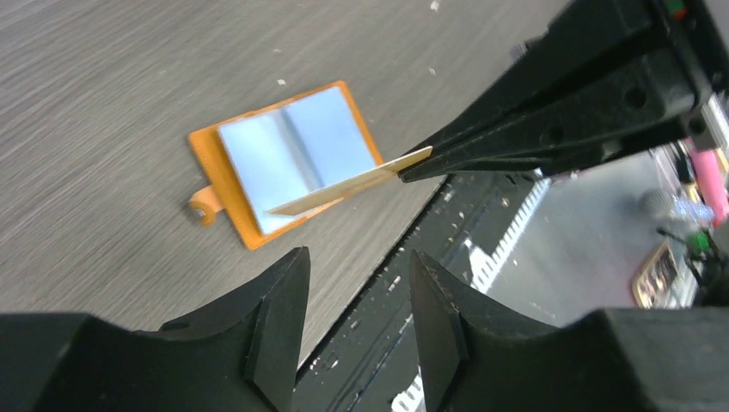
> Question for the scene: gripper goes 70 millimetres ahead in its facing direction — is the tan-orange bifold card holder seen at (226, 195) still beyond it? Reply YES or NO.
YES
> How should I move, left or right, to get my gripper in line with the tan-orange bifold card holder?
left
